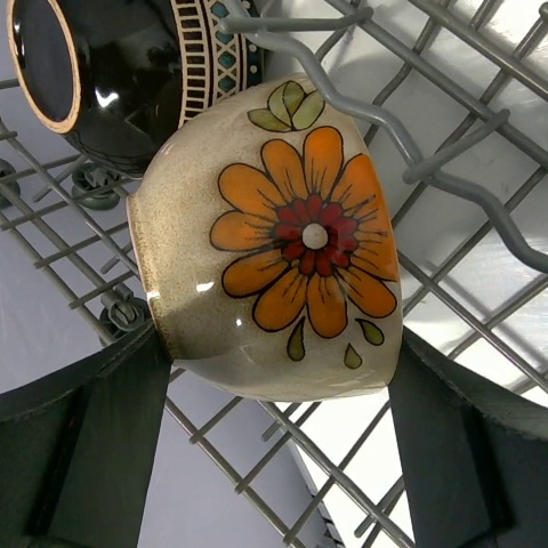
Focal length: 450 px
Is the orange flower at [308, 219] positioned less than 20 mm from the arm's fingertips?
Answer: No
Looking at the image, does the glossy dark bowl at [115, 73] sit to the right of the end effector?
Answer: No
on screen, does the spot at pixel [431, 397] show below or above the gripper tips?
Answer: Below
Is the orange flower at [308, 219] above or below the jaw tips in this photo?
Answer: Above
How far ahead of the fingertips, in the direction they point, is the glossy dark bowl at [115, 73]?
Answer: Around 2.7 in
